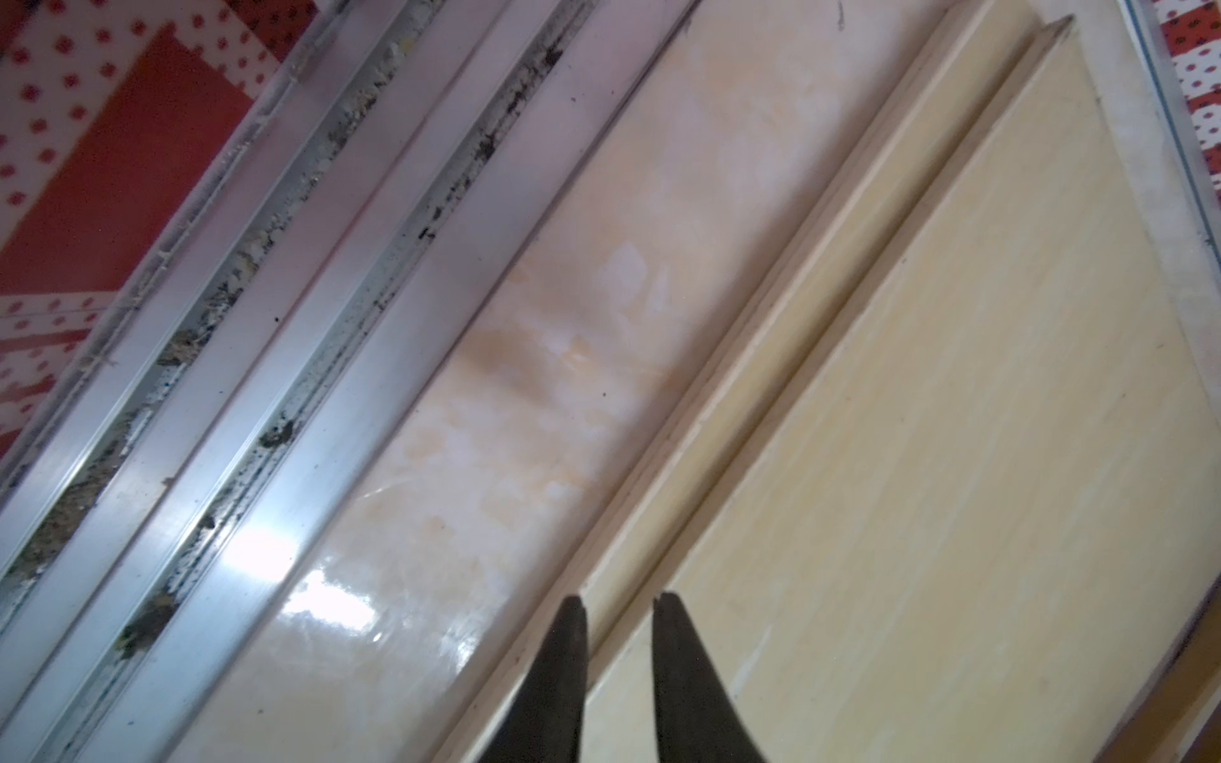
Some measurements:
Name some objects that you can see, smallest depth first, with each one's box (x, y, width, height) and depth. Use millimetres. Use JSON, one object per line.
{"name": "aluminum window track", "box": [0, 0, 691, 761], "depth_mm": 126}
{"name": "aluminum window track", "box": [0, 0, 406, 570], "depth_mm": 134}
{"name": "aluminum window track", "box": [0, 0, 504, 717], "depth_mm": 140}
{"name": "beige wooden board", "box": [438, 0, 601, 760], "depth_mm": 147}
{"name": "beige wooden board", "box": [582, 26, 639, 735], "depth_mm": 168}

